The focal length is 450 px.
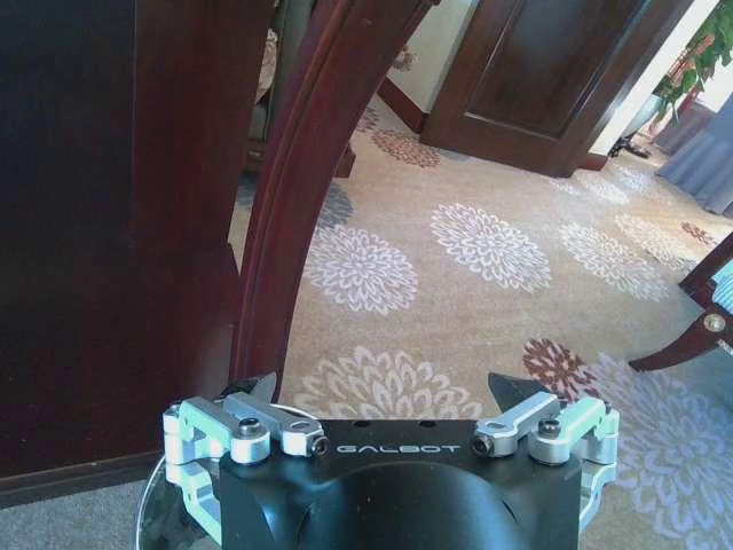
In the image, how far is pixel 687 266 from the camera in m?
1.961

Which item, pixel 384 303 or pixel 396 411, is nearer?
pixel 396 411

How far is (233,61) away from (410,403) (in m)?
0.683

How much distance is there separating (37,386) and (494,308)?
3.329 ft

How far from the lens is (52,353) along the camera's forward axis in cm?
64.1

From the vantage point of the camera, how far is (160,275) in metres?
0.811

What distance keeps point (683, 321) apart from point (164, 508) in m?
1.716

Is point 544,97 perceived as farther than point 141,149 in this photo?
Yes

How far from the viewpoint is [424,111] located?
198.9 centimetres

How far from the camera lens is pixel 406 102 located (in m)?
2.108

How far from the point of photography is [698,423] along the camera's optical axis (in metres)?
1.151

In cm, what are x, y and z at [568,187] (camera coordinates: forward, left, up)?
(219.7, -101.6, 44.3)

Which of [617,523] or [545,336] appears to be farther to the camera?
[545,336]

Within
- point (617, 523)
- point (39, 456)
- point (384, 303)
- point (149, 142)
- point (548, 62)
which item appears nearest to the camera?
point (39, 456)

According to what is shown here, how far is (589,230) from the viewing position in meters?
1.869

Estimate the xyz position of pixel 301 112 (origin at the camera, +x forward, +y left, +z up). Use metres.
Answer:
(0.393, 0.053, 0.144)

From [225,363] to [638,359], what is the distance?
116.0 cm

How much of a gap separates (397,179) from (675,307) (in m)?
1.110

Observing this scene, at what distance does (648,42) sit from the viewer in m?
1.858

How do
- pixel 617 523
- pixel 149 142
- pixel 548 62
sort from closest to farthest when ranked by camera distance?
pixel 149 142, pixel 617 523, pixel 548 62

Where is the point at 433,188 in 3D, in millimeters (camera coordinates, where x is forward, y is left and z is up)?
(1662, -265, 329)

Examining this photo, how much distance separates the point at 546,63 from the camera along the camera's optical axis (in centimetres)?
183.2

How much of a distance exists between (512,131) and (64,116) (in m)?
1.827
